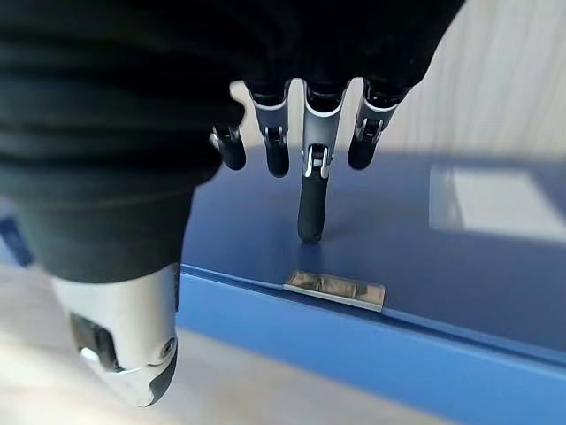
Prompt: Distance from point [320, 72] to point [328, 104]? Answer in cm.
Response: I'd say 2.6 centimetres.

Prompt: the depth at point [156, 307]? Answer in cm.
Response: It's roughly 7.1 centimetres from the lens.

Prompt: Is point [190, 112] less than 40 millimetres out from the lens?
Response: no

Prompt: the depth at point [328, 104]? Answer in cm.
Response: 10.4 centimetres.

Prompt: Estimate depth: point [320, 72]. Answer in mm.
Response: Maybe 78 millimetres.

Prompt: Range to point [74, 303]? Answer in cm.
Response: 6.5 centimetres or so.

